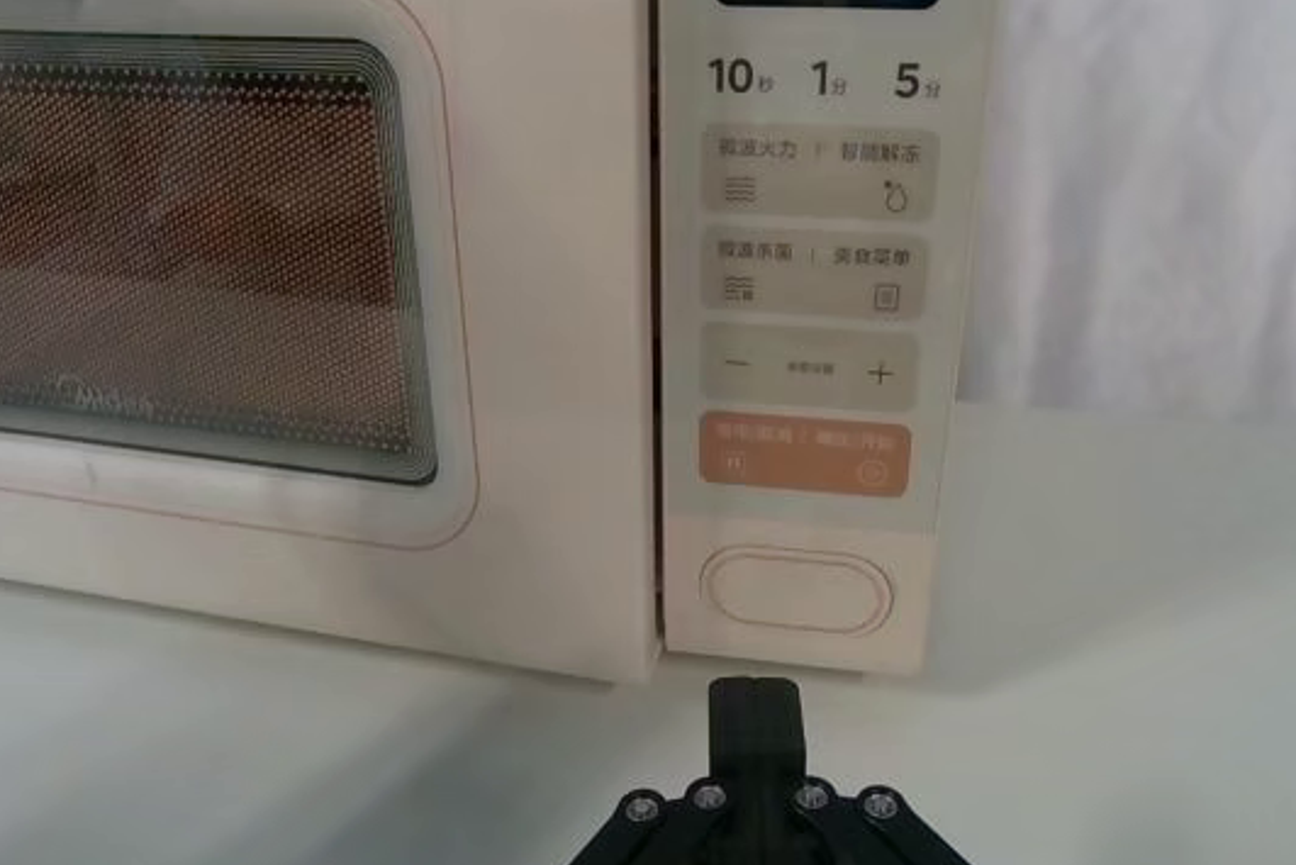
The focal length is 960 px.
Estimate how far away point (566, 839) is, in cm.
25.5
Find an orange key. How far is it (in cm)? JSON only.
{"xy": [810, 451], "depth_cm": 27.0}
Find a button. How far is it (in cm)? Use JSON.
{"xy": [800, 593], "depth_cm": 28.9}
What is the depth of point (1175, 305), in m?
0.543
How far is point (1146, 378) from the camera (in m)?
0.560
